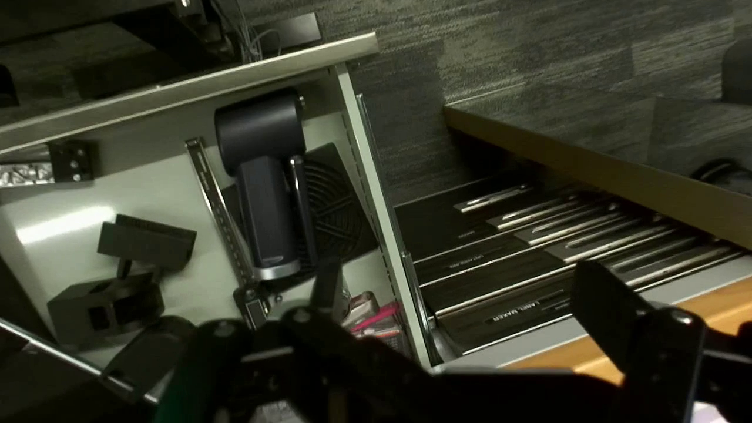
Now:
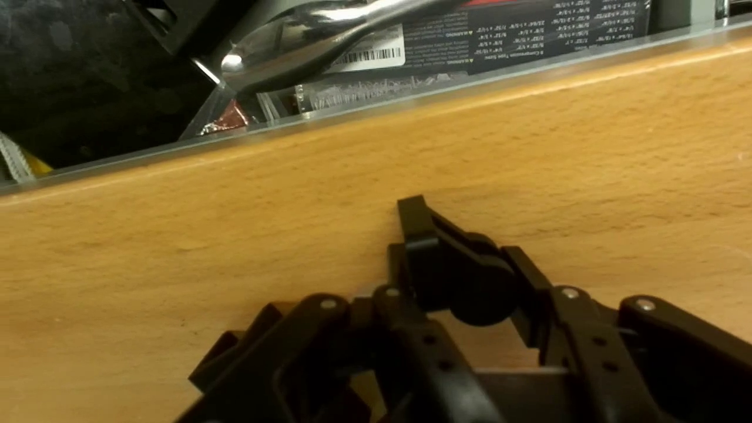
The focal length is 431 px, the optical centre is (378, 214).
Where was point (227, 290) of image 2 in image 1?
out of view
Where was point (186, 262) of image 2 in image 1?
out of view
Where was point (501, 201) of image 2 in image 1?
out of view
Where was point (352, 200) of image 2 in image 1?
out of view
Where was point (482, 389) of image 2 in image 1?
on the gripper
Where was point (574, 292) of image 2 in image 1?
on the gripper
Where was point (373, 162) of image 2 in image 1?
out of view
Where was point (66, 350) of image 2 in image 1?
out of view
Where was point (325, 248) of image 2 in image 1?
out of view
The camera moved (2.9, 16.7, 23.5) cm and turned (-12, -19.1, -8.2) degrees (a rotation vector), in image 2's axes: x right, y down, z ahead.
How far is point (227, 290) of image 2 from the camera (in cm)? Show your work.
Match in image 1: out of view, so can't triangulate
Estimated depth ≈ 20.2 cm
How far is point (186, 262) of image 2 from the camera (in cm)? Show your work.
Match in image 1: out of view, so can't triangulate
Estimated depth ≈ 20.0 cm
